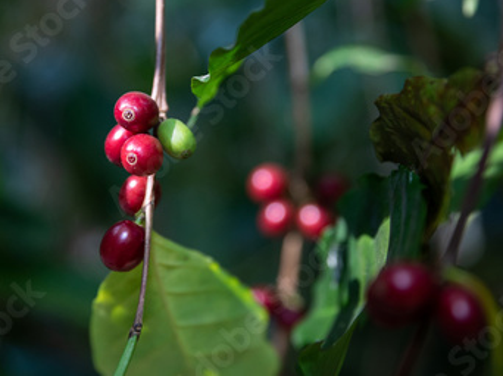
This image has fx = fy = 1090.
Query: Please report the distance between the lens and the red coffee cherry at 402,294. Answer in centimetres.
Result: The camera is 23.7 cm from the red coffee cherry at 402,294.
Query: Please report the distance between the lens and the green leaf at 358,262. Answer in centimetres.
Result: The camera is 28.4 cm from the green leaf at 358,262.
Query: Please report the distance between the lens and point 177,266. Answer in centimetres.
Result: The camera is 28.0 cm from point 177,266.
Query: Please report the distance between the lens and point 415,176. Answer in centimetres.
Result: The camera is 26.3 cm from point 415,176.
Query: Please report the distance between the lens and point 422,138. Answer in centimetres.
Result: The camera is 27.3 cm from point 422,138.
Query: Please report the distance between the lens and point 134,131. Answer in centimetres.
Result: The camera is 26.4 cm from point 134,131.
